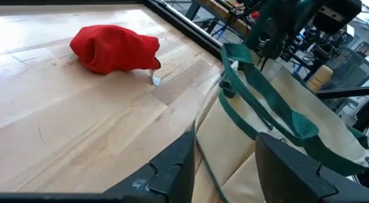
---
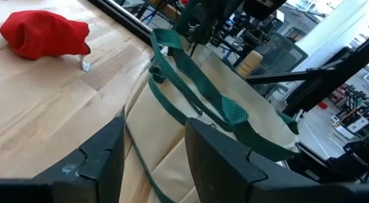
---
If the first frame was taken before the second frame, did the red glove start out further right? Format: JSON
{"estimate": "yes"}
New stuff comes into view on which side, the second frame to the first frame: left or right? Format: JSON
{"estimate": "left"}
